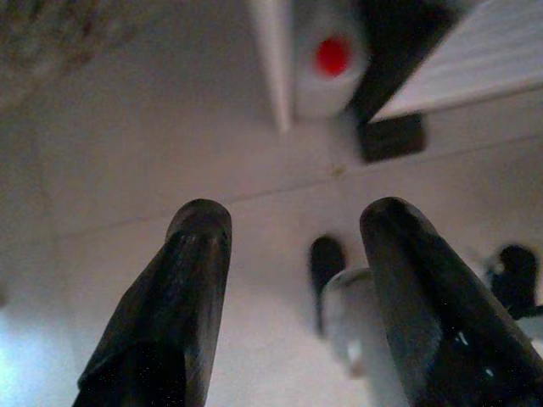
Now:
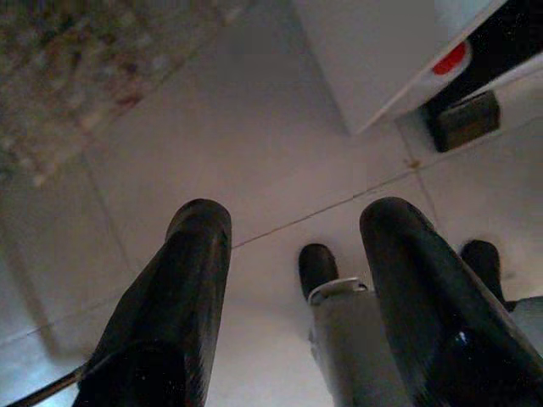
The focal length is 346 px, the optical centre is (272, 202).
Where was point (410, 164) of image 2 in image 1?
[333, 170]
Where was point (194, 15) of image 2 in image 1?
out of view
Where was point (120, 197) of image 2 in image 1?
[55, 150]
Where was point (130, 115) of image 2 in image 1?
[77, 73]
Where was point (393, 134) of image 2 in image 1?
[321, 137]
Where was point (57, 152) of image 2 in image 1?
[3, 95]
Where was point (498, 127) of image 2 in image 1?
[422, 150]
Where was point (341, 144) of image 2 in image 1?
[268, 138]
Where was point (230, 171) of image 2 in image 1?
[159, 144]
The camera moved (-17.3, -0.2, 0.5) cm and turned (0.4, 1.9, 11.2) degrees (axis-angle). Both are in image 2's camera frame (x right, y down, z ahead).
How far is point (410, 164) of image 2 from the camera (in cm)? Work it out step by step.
Same point in image 1: (333, 170)
Lens distortion: small
With the camera's turn undone = (333, 170) rotated by (-0.4, -1.9, -11.2) degrees = (314, 163)
Shift in x = 314 − 410 = -96 px
Pixels from centre = 314 − 272 = 42 px
Depth = (focal length × move right − pixels from centre × move ahead) ÷ shift = (346 × (-17.3) − 42 × 0.5) ÷ (-96) = (-5985.8 − 21) ÷ (-96) = -6006.8 ÷ (-96) = 62.6 cm
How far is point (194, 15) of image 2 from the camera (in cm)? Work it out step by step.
Same point in image 1: out of view, so can't triangulate
Depth by eye ≈ 64.1 cm
